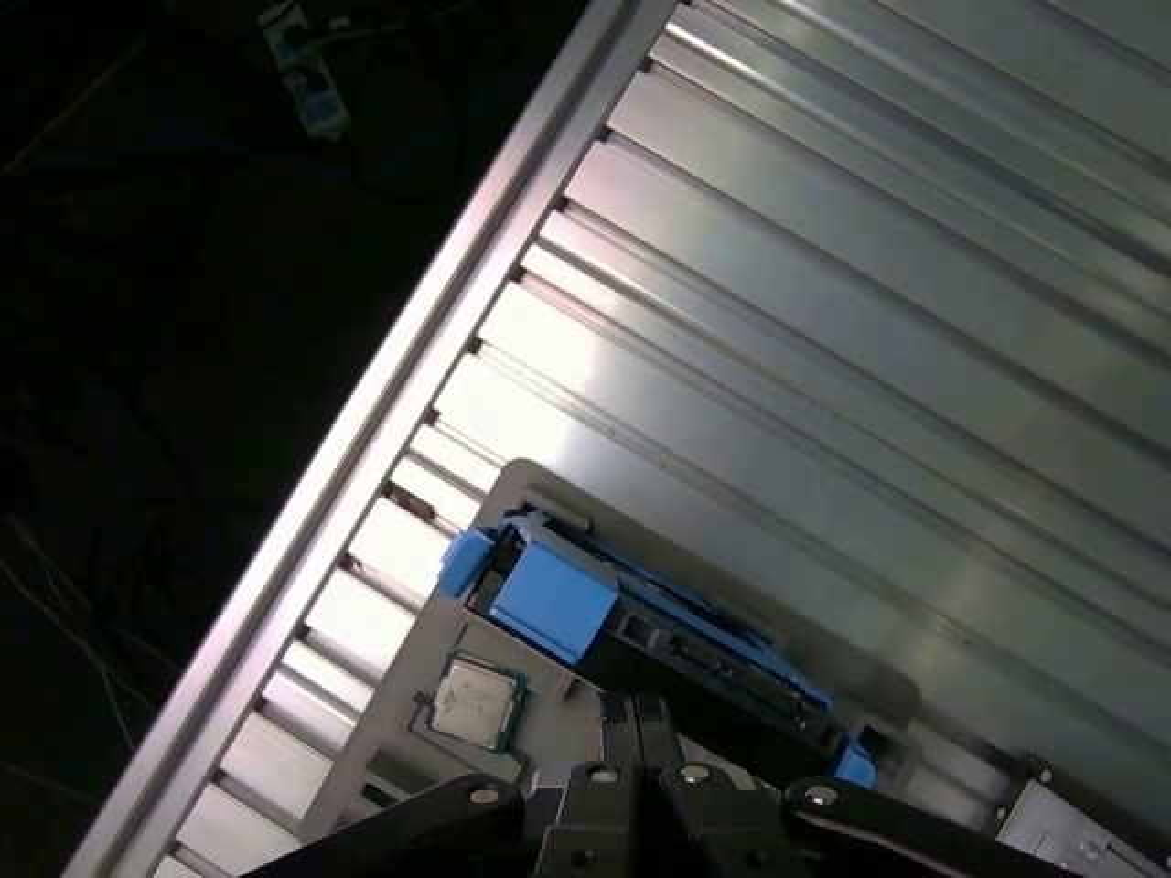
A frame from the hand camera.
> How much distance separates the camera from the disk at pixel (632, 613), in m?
0.184 meters
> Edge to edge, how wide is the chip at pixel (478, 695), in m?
0.035 meters
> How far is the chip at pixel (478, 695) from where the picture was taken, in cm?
31.7 centimeters
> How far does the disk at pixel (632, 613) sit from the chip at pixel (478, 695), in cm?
16.0 centimeters
